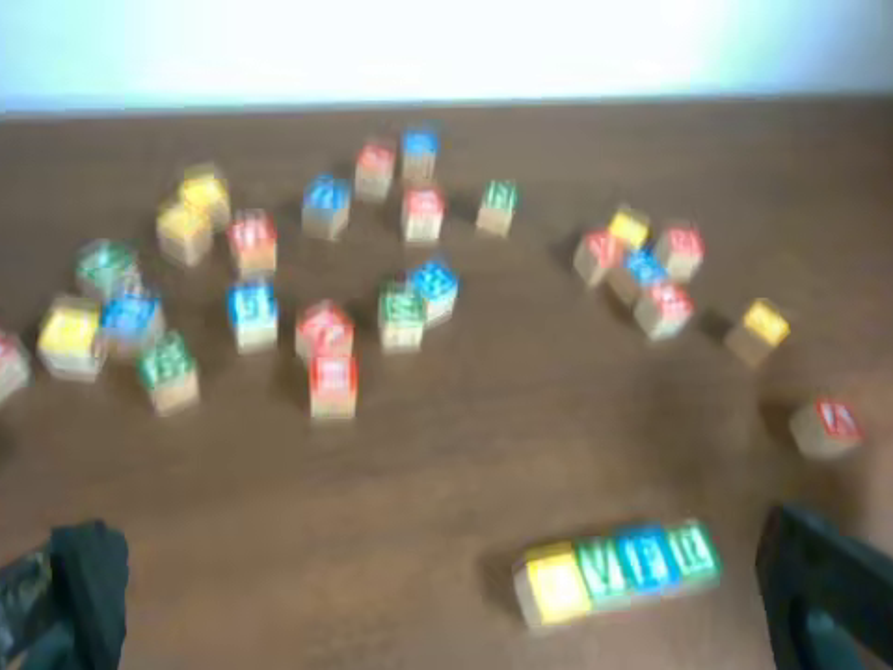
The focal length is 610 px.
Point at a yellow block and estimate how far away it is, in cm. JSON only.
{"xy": [553, 568], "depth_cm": 35.2}
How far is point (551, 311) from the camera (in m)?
0.514
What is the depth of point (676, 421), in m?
0.465
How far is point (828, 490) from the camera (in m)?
0.448
